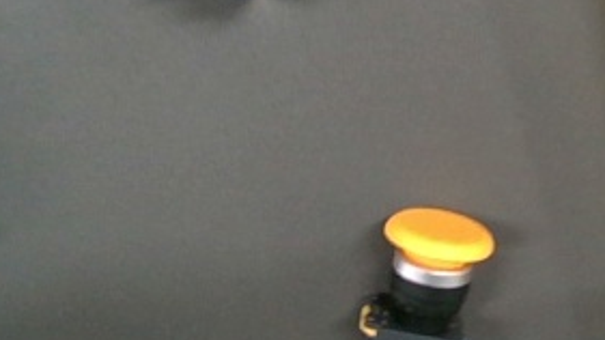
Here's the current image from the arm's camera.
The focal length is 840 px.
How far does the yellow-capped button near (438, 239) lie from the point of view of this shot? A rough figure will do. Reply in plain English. About 11 inches.
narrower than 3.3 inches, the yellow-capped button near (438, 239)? yes
